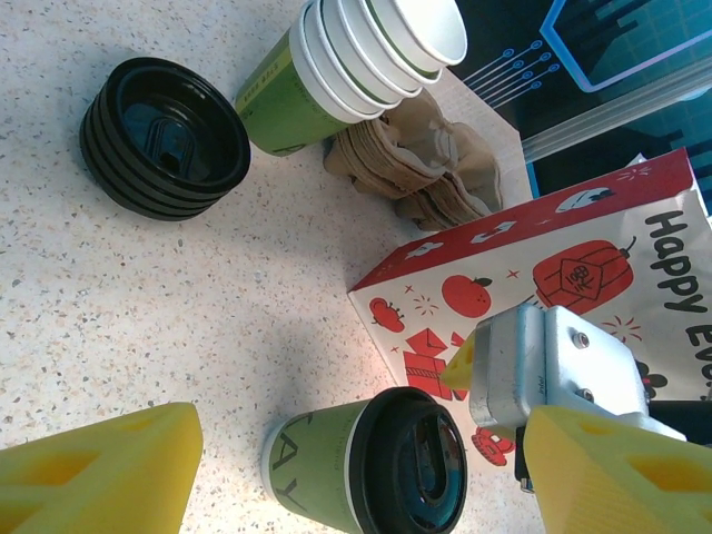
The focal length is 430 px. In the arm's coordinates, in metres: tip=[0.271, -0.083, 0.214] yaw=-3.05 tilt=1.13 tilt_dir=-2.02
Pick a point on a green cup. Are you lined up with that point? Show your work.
Green cup: pixel (374, 466)
Where the gripper would land, going straight down: (74, 440)
Gap right in the picture ~ 0.108 m
Gap up in the picture ~ -0.011 m
Picture right, in the arm's axes = (cos(yaw), sin(yaw)) = (cos(-3.05), sin(-3.05)) = (-0.996, -0.091)
Picture up, in the arm's axes = (-sin(yaw), cos(yaw)) = (0.091, -0.996)
Move = gap right * picture right + gap up * picture up = 0.108 * (-0.996, -0.091) + (-0.011) * (0.091, -0.996) = (-0.109, 0.001) m
Target = tip + move = (0.271, -0.083) + (-0.109, 0.001) = (0.162, -0.082) m
Length of the move = sqrt((-0.109)**2 + 0.001**2) = 0.109 m
Lined up (within 0.02 m)? 0.109 >= 0.02, so no
